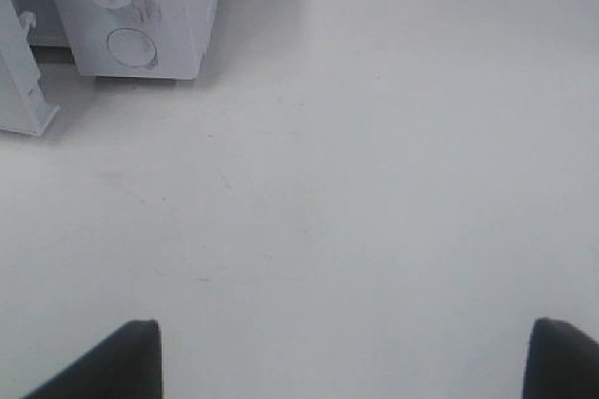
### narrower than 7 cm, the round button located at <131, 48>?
yes

